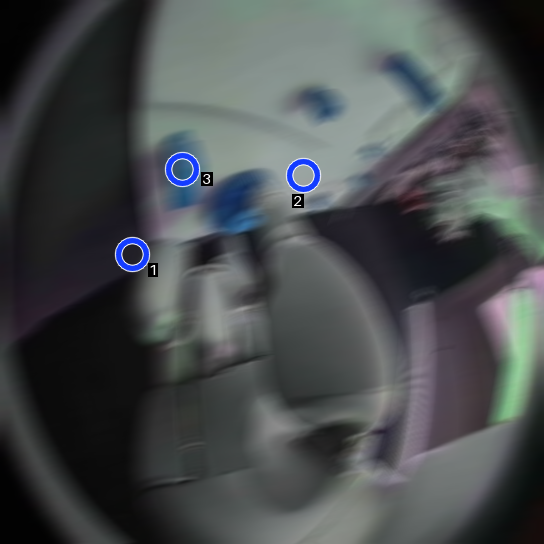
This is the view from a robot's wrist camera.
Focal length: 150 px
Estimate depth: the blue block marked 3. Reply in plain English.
The depth at the blue block marked 3 is 49 millimetres.

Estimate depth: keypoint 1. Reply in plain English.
From the lens, keypoint 1 is about 106 millimetres away.

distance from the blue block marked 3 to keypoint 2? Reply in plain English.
The real-world distance between the blue block marked 3 and keypoint 2 is approximately 138 millimetres.

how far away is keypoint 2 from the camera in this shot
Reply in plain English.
Relative to the camera, keypoint 2 sits at a depth of 154 millimetres.

